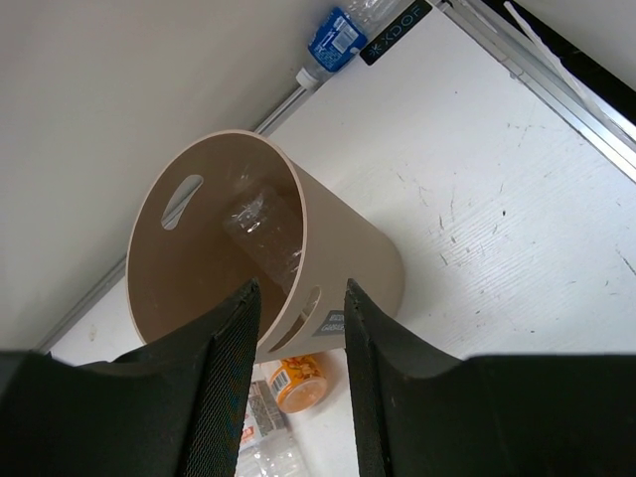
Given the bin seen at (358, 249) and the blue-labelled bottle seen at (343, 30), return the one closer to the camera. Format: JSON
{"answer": "bin"}
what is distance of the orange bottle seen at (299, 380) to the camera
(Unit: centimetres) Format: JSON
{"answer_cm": 44}
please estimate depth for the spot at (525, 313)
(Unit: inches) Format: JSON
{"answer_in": 16}
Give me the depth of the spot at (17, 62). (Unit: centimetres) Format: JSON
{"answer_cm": 43}
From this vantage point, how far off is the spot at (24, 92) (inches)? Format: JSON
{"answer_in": 18}
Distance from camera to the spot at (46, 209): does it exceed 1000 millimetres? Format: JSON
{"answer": false}
